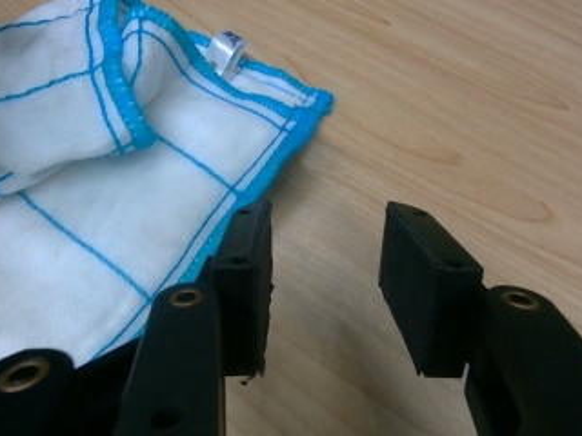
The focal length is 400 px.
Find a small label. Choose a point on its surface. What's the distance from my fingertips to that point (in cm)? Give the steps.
Where the fingertips would meet: pixel (319, 240), depth ≈ 11.2 cm
Small label: pixel (226, 44), depth ≈ 18.4 cm
Forward = object depth − fingertip depth = 18.4 − 11.2 = 7.2 cm
Right of the fingertips ≈ -3.8 cm
Down from the fingertips ≈ -8.7 cm
Distance = √(forward² + right² + down²) = √(7.2² + (-3.8)² + (-8.7)²) = 11.9 cm
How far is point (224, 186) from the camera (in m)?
0.145
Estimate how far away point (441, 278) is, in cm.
7.2
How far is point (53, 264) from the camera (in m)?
0.129
